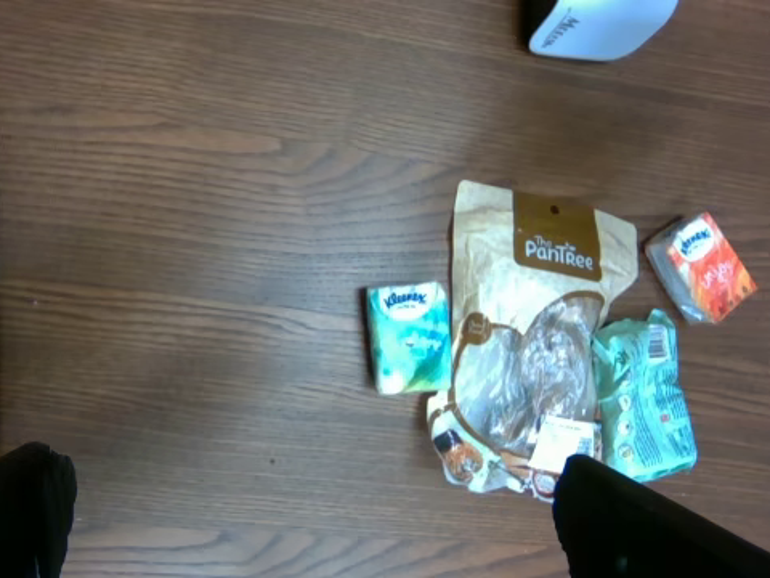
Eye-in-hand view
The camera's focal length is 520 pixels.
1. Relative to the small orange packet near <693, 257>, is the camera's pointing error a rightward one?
no
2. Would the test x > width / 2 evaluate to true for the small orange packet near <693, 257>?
yes
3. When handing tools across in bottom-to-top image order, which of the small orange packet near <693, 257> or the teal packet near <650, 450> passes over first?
the teal packet
